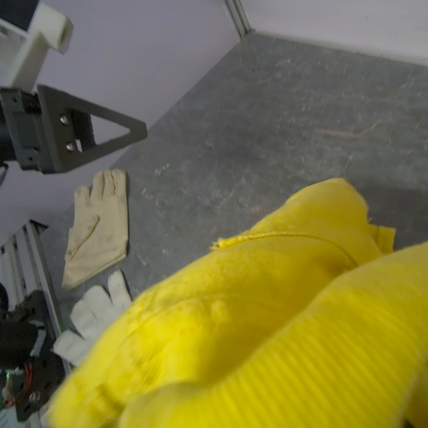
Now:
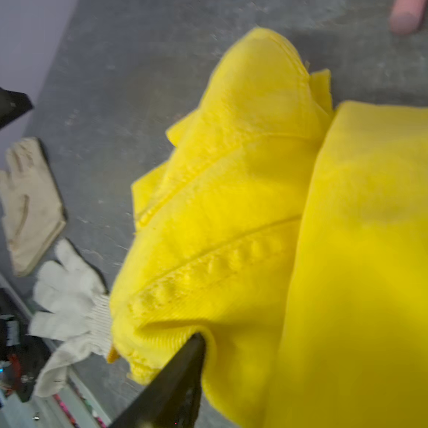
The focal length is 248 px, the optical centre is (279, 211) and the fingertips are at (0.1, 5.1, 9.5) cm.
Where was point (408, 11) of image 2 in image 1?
out of view
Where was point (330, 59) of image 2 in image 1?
[397, 219]
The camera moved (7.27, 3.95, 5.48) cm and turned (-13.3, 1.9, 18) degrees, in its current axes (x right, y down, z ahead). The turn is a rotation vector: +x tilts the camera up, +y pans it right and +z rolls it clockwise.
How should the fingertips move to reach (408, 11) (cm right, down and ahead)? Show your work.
Match in image 1: out of view, so can't triangulate
Depth ~ 21.6 cm
Right of the camera ~ 11.3 cm
Down from the camera ~ -16.2 cm
From the fingertips = (right, down, depth) - fingertips = (11.3, -16.2, 21.6) - (0.1, 5.1, 9.5) = (11.2, -21.3, 12.1) cm
Is that point where the fingertips would close? no
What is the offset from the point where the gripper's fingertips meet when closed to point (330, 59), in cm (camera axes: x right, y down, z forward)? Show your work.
Match in image 1: (397, 219)
Lens distortion: small, but non-square pixels can throw off triangulation
Depth ~ 26.0 cm
Right of the camera ~ 5.3 cm
Down from the camera ~ -14.9 cm
From the fingertips = (right, down, depth) - fingertips = (5.3, -14.9, 26.0) - (0.1, 5.1, 9.5) = (5.2, -20.0, 16.5) cm
Is that point where the fingertips would close? no
